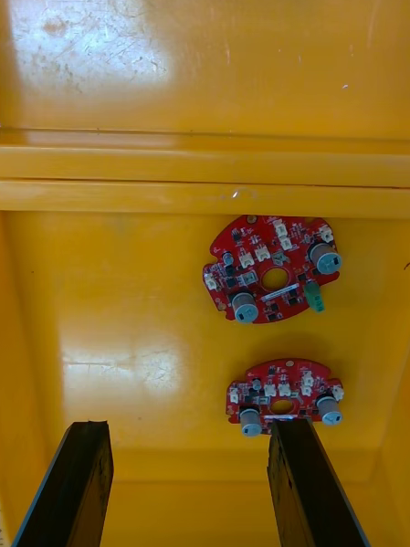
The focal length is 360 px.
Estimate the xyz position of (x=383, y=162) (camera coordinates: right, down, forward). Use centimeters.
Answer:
(8.3, -5.2, 16.7)

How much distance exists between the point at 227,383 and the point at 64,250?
164 mm

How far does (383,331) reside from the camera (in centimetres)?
28.1

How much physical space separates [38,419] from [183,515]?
151 millimetres

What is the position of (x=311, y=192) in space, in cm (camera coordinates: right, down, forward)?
(5.1, -3.9, 17.2)

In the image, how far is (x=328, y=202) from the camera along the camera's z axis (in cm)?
17.5

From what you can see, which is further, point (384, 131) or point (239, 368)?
point (239, 368)

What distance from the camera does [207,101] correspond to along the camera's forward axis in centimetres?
21.3

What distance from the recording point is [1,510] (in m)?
0.253

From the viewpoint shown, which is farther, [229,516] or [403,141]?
[229,516]

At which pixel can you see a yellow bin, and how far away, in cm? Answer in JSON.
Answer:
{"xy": [120, 326], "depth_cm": 27.0}

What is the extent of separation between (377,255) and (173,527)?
277 mm

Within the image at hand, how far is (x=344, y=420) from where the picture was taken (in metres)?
0.315

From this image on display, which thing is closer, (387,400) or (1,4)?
(1,4)

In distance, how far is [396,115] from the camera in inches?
8.66

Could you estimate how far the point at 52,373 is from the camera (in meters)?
0.286

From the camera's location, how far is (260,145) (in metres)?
0.210

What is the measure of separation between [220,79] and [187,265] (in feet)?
0.392
